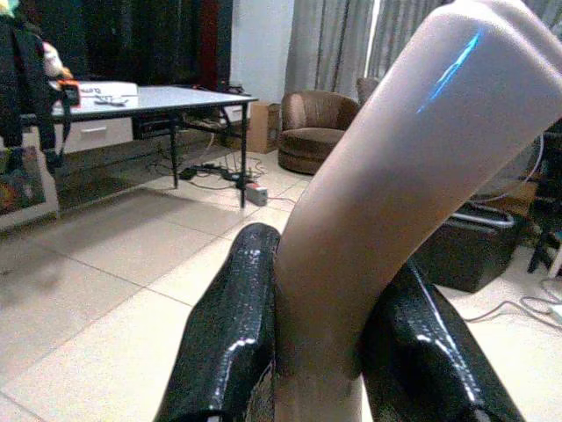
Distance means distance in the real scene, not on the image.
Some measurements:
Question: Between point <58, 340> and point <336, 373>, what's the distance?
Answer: 47.0 in.

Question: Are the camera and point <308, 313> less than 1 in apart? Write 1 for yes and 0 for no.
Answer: 0

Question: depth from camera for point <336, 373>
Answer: 2.9 in.

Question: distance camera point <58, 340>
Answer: 39.9 in.

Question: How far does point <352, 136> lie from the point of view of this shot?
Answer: 2.5 in.

